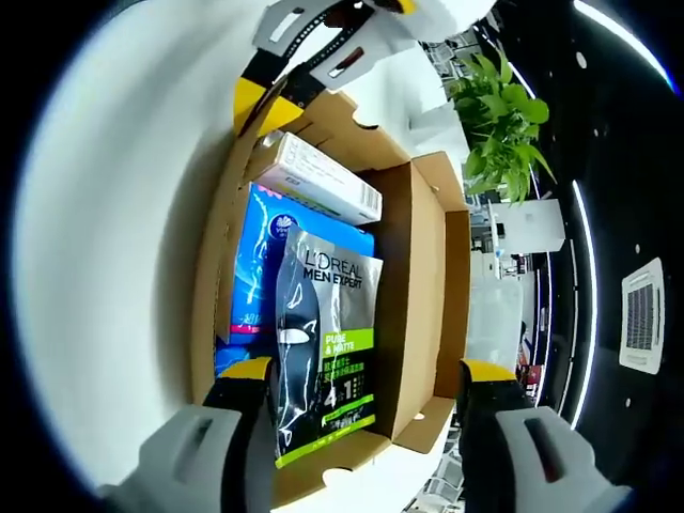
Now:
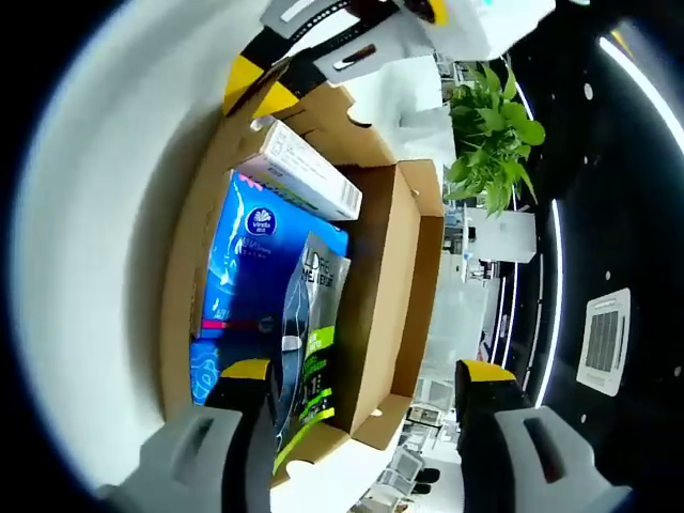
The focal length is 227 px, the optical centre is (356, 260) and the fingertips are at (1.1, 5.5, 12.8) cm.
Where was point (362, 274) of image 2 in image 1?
[392, 274]
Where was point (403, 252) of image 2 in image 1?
[431, 248]
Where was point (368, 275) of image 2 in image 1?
[398, 274]
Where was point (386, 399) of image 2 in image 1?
[429, 402]
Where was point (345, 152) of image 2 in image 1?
[358, 156]
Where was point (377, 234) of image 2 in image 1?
[402, 232]
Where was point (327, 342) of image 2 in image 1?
[364, 345]
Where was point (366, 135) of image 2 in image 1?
[374, 136]
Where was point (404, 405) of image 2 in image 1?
[447, 407]
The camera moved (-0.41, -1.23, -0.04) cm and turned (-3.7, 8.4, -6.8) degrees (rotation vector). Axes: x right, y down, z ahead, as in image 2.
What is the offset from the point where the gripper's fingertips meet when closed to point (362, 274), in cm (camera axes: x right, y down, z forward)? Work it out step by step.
In image 1: (392, 274)
Lens distortion: small
Without the rotation = (392, 274) rotated by (3.7, -8.4, 6.8) degrees = (357, 261)
Parallax in y = 261 - 274 = -13 px
Pixels from centre = 261 - 260 = 1 px
Depth = (focal length * move down - pixels from centre * move ahead) / parallax = (227 * (-1.23) - 1 * (-0.04)) / (-13) = (-279.21 - (-0.04)) / (-13) = -279.17 / (-13) = 21.5 cm
Right of the camera = (x - centre x) * depth / focal length = (362 - 356) * 21.5 / 227 = 0.6 cm
Down from the camera = (y - centre y) * depth / focal length = (274 - 260) * 21.5 / 227 = 1.3 cm
Offset = (right, down, depth) - fingertips = (0.6, 1.3, 21.5) - (1.1, 5.5, 12.8) = (-0.5, -4.2, 8.7) cm
Between the fingers? no
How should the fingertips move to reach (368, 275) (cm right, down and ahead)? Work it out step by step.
In image 1: (398, 274)
Lens distortion: small
Without the rotation = (398, 274) rotated by (3.7, -8.4, 6.8) degrees = (363, 262)
Parallax in y = 262 - 275 = -13 px
Pixels from centre = 262 - 260 = 2 px
Depth = (focal length * move down - pixels from centre * move ahead) / parallax = (227 * (-1.23) - 2 * (-0.04)) / (-13) = (-279.21 - (-0.08)) / (-13) = -279.13 / (-13) = 21.5 cm
Right of the camera = (x - centre x) * depth / focal length = (368 - 356) * 21.5 / 227 = 1.1 cm
Down from the camera = (y - centre y) * depth / focal length = (275 - 260) * 21.5 / 227 = 1.4 cm
Offset = (right, down, depth) - fingertips = (1.1, 1.4, 21.5) - (1.1, 5.5, 12.8) = (0.0, -4.1, 8.7) cm
Between the fingers? no
